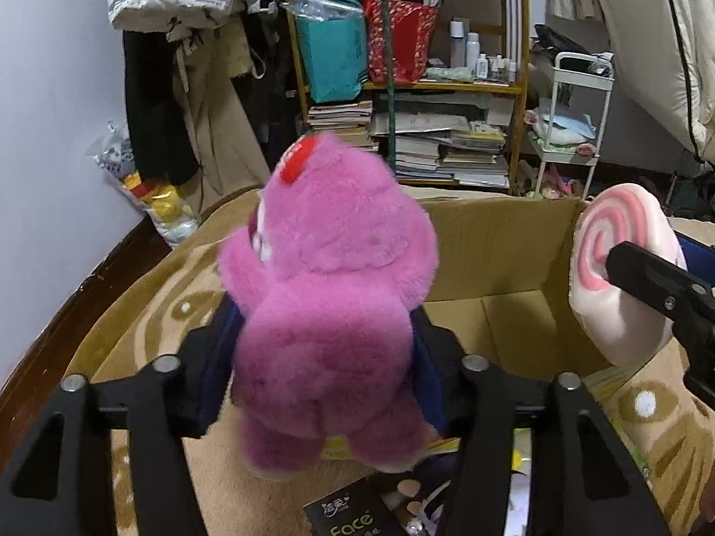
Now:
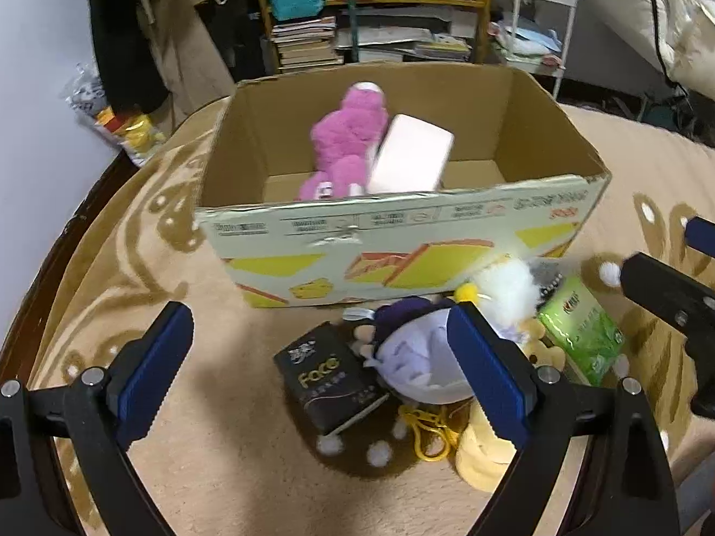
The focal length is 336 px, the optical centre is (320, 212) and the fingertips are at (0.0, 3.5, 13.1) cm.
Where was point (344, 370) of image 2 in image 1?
[378, 526]
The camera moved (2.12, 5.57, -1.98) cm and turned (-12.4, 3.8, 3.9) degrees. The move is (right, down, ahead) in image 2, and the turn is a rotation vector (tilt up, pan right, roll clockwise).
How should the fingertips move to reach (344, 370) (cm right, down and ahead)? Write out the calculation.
In image 1: (378, 526)
Lens distortion: too large to triangulate
Depth ≈ 18.8 cm
Right of the camera ≈ 1.5 cm
Down from the camera ≈ 9.7 cm
Offset = (right, down, depth) - fingertips = (1.5, 9.7, 18.8) - (0.0, 3.5, 13.1) = (1.5, 6.2, 5.7) cm
Between the fingers? no
